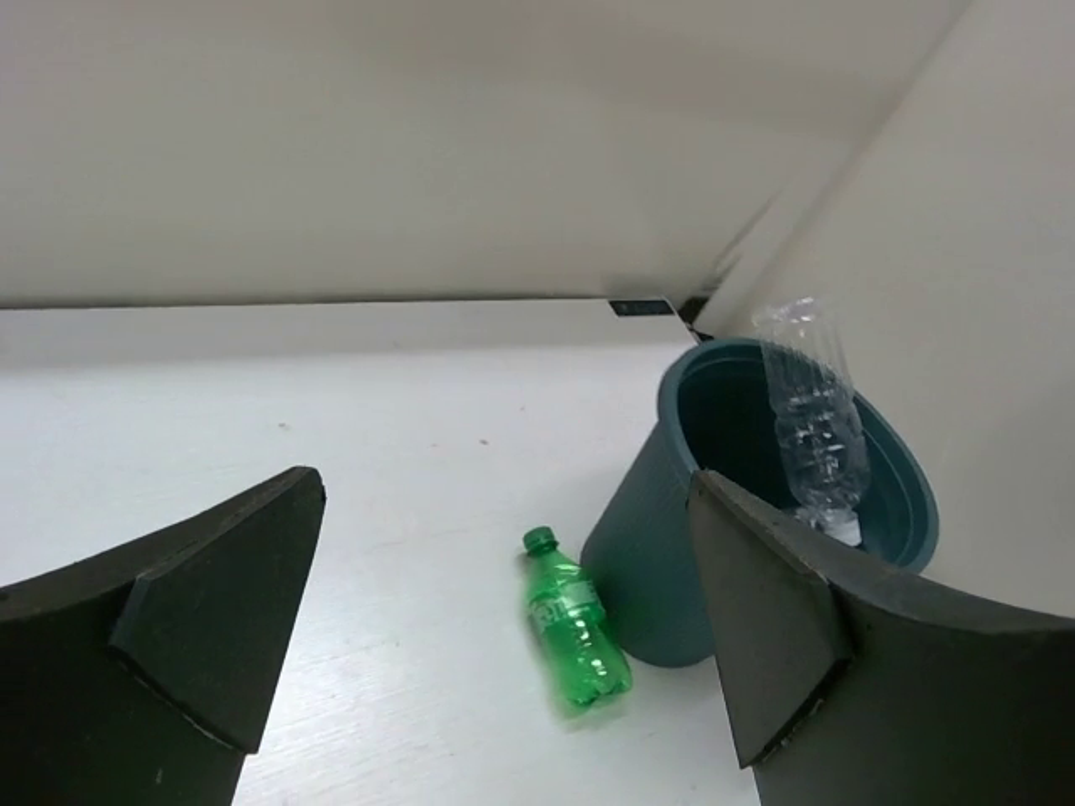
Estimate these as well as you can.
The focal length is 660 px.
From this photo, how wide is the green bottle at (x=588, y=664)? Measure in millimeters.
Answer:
About 59mm, judging by the image.
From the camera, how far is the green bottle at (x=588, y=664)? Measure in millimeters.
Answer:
Looks like 537mm.
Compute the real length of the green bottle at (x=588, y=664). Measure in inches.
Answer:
Roughly 6.1in.
